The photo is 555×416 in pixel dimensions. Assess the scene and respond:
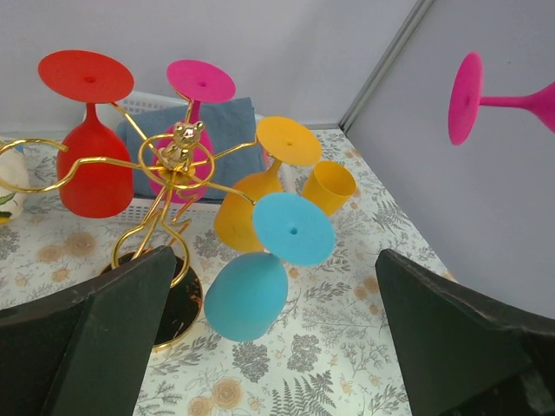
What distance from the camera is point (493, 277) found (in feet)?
2.539

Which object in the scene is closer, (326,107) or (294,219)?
(294,219)

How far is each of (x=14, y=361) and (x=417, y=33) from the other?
98.6 centimetres

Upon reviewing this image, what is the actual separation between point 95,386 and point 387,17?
919 mm

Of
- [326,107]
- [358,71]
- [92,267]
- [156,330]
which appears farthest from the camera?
[326,107]

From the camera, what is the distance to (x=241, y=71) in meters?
0.727

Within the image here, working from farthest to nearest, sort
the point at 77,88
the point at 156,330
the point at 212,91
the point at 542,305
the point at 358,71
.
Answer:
the point at 358,71 > the point at 542,305 > the point at 212,91 > the point at 77,88 > the point at 156,330

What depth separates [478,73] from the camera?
25.3 centimetres

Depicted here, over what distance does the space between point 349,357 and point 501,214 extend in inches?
18.74

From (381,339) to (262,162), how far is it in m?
0.399

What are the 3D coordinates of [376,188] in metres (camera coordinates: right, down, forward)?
(0.260, -0.064, 0.900)

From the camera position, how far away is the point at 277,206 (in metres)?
0.290

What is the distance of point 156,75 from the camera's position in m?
0.643

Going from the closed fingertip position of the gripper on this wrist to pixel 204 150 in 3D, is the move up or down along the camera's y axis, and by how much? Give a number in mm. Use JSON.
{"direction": "up", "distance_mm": 78}

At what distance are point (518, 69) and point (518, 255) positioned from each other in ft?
1.270

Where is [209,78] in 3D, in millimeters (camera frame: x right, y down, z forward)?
(-78, -149, 372)

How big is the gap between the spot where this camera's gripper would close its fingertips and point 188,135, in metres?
0.162

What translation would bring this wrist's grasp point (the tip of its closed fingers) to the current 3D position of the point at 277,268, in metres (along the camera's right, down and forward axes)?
(0.001, 0.035, 0.174)

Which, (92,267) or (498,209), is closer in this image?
(92,267)

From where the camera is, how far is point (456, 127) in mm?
278

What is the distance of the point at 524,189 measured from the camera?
696mm

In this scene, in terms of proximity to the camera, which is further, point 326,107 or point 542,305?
point 326,107

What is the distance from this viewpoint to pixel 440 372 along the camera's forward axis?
9.2 cm

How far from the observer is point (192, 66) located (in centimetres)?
37.2

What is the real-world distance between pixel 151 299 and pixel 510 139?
0.809 m

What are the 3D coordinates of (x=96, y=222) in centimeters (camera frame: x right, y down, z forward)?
(-29.9, 1.6, 54.7)

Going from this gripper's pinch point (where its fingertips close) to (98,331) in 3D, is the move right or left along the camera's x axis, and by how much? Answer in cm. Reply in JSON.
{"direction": "left", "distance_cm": 4.5}
